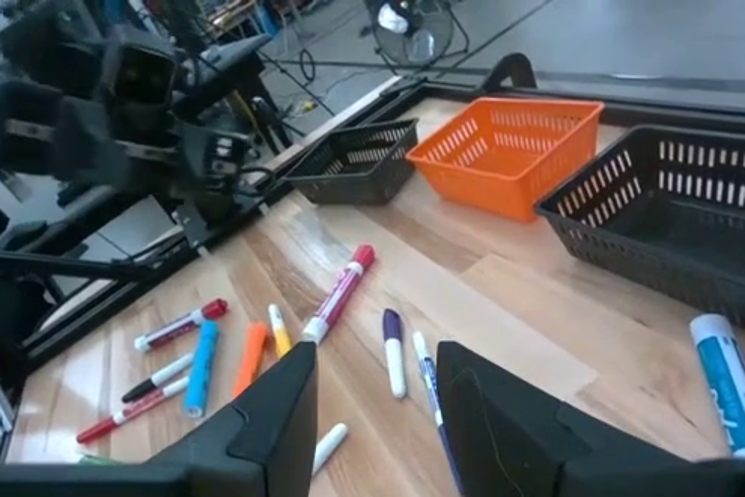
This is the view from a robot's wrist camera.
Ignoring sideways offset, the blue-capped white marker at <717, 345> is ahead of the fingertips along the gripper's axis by 0.132 m.
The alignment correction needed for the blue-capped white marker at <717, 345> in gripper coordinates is 0.195 m right and 0.070 m down.
